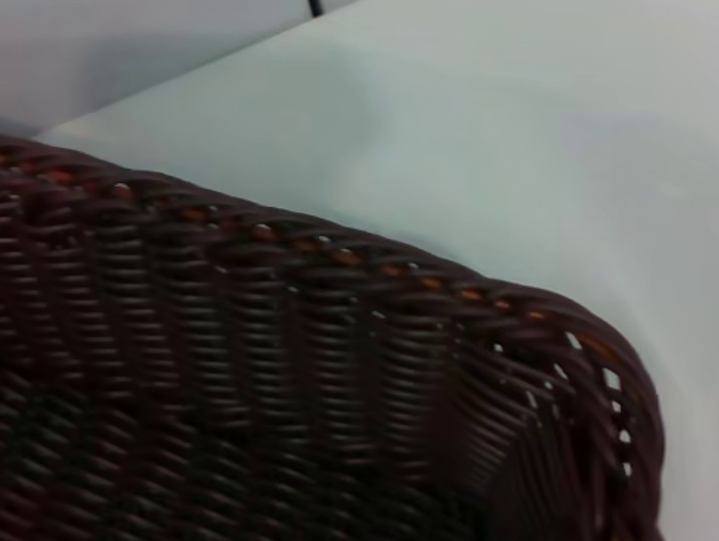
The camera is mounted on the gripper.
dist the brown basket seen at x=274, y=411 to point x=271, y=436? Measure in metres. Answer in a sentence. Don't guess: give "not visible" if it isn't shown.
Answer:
It's about 0.016 m.
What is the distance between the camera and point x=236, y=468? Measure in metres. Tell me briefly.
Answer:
Depth: 0.372 m.
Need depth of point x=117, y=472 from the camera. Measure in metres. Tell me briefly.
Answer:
Close to 0.370 m.
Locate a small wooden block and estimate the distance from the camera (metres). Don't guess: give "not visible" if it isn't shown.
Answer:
not visible
